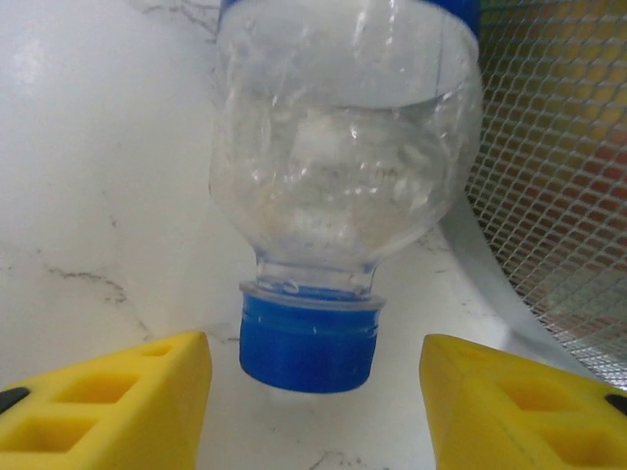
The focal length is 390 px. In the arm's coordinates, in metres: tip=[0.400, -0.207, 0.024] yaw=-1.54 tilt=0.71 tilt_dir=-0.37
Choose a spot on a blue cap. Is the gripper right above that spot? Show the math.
Blue cap: at (309, 339)
Going straight down, the gripper lands at: (316, 352)
Error right in the image ≈ -0.006 m
Error up in the image ≈ 0.005 m
Image right, in the arm's axes = (cos(yaw), sin(yaw)) = (cos(-1.54), sin(-1.54)) = (0.031, -1.000)
Image up, in the arm's axes = (-sin(yaw), cos(yaw)) = (1.000, 0.031)
Move = error right × image right + error up × image up = -0.006 × (0.031, -1.000) + 0.005 × (1.000, 0.031) = (0.005, 0.006) m
Target = tip + move = (0.400, -0.207) + (0.005, 0.006) = (0.405, -0.201) m
Distance to move = √(0.005² + 0.006²) = 0.008 m
Lined up (within 0.02 m)? 0.008 < 0.02, so yes
